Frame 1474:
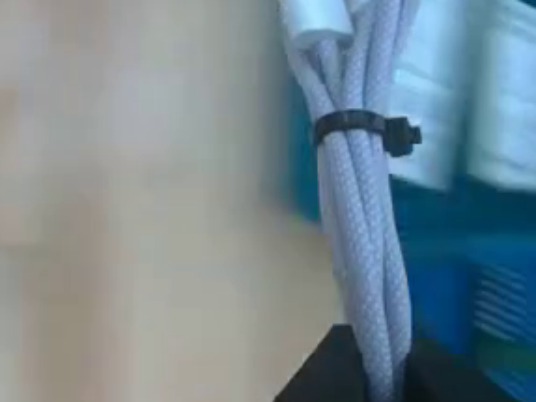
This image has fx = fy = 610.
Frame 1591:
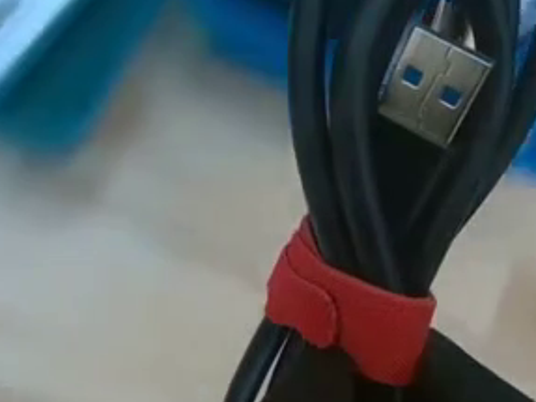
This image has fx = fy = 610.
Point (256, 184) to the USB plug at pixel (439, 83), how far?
Straight-line distance, point (256, 184) to the USB plug at pixel (439, 83): 16.6 centimetres.
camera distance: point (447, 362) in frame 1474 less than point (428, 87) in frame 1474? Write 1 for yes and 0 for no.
1
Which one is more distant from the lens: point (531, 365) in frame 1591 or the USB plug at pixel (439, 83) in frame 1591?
When point (531, 365) in frame 1591 and the USB plug at pixel (439, 83) in frame 1591 are compared by camera distance, the farther is point (531, 365) in frame 1591.
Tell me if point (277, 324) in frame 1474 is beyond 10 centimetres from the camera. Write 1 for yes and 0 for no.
1
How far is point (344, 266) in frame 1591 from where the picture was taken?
The distance between the lens and point (344, 266) in frame 1591 is 9.2 centimetres.
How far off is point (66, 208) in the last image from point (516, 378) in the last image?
Taking depth into account, point (516, 378) in the last image and point (66, 208) in the last image are 21.5 centimetres apart.
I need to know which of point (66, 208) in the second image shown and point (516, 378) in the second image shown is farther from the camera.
Between point (66, 208) in the second image shown and point (516, 378) in the second image shown, the object deeper in the scene is point (516, 378) in the second image shown.
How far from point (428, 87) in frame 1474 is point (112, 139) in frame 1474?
Point (112, 139) in frame 1474 and point (428, 87) in frame 1474 are 17.0 centimetres apart.
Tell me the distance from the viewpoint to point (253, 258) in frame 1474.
Point (253, 258) in frame 1474 has a depth from the camera of 29.3 centimetres.
